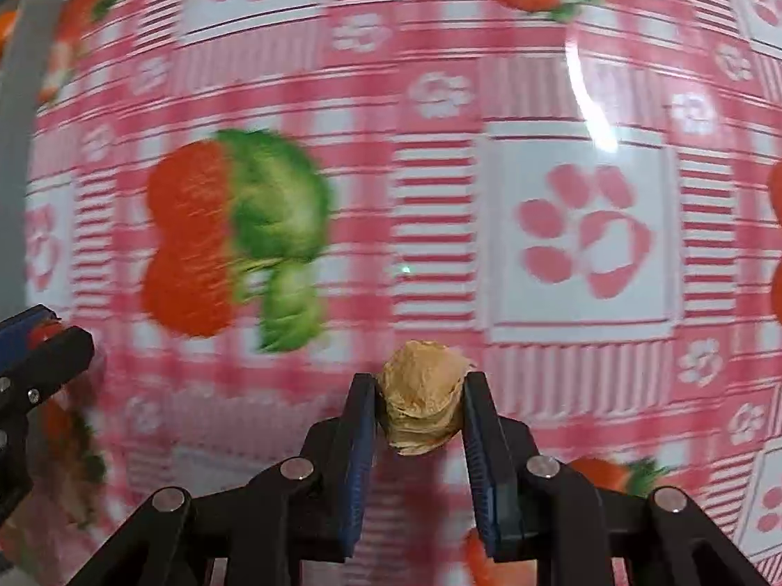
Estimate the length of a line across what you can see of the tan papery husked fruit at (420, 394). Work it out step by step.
Physical span: about 3.3 cm
Edges: (408, 456), (432, 341)
Span in the image = sqrt((432 - 408)^2 + (456 - 341)^2) = 117 px
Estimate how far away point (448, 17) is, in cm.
13.6
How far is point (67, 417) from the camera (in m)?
0.156
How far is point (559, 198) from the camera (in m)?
0.134
